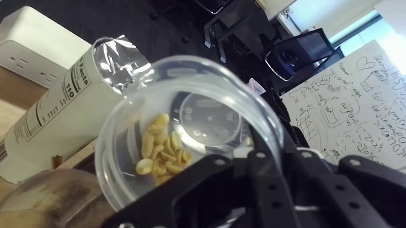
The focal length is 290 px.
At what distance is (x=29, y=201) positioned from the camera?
179 mm

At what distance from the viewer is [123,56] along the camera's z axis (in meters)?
0.270

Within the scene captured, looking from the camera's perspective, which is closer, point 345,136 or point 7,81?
point 7,81

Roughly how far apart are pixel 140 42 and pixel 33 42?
2.051 meters

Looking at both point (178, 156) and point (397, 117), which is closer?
point (178, 156)

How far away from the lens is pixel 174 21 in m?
3.046

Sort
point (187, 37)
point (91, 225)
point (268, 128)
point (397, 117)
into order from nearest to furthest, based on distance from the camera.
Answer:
point (268, 128) → point (91, 225) → point (397, 117) → point (187, 37)

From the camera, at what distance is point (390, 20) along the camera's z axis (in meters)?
4.007

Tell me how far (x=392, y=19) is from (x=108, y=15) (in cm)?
388.9

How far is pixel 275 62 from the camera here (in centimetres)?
373.9

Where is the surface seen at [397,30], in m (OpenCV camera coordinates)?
(2.677, -1.149, 3.867)

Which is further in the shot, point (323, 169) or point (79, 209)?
point (79, 209)

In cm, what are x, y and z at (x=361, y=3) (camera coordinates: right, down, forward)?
(235.0, -162.9, 417.2)

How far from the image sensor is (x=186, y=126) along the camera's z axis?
177 mm

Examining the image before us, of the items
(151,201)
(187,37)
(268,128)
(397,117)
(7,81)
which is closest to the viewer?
(151,201)

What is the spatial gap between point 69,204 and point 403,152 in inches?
59.57

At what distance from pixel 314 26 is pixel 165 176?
4776 millimetres

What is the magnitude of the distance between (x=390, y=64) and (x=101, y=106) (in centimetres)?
173.3

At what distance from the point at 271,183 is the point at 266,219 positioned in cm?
2.0

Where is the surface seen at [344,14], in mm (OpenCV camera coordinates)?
(2137, -1508, 4277)

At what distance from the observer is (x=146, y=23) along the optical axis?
2587mm

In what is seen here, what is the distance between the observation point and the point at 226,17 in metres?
3.754

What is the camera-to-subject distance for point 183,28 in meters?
3.140
